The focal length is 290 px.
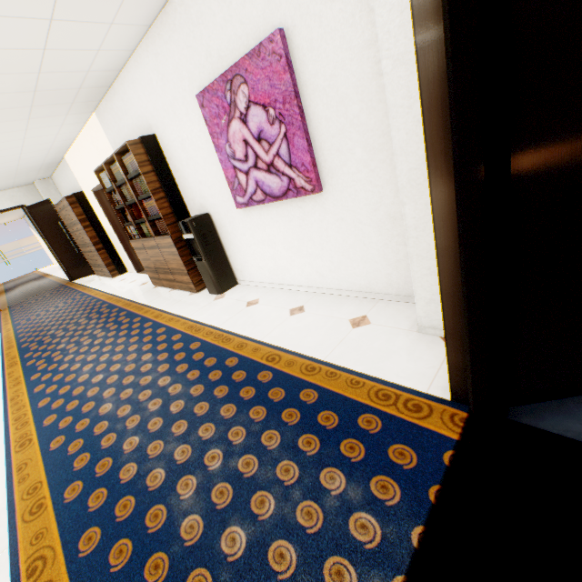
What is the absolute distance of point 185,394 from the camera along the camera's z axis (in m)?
2.31

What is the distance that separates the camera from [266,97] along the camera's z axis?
243 cm

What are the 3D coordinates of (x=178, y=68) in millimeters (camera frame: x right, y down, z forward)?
(-1168, -2312, 3025)

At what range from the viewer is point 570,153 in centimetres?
97

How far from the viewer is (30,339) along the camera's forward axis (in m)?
4.94

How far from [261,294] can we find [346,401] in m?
2.19

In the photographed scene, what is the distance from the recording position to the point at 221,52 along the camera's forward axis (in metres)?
2.58

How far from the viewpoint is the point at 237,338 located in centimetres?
286

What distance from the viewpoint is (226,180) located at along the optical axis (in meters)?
3.29

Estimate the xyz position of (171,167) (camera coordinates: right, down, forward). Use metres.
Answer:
(-1.66, -1.71, 4.04)

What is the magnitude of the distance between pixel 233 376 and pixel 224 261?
218 cm

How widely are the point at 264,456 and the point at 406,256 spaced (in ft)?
5.88

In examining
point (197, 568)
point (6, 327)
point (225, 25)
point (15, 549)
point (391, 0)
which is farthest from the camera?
point (6, 327)

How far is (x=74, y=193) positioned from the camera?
7051mm

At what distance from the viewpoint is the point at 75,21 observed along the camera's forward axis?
2.56 metres

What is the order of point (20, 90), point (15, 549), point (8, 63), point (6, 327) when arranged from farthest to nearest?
1. point (6, 327)
2. point (20, 90)
3. point (8, 63)
4. point (15, 549)

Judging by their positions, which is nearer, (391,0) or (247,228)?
(391,0)

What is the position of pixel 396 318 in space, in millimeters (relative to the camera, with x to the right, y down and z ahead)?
(871, 228, 2393)

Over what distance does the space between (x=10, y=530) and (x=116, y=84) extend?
15.7 ft

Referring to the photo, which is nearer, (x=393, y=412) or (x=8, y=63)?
(x=393, y=412)

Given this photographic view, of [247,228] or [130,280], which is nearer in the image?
[247,228]

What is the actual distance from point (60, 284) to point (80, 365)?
8239 millimetres

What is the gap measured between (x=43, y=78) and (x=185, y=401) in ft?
12.9
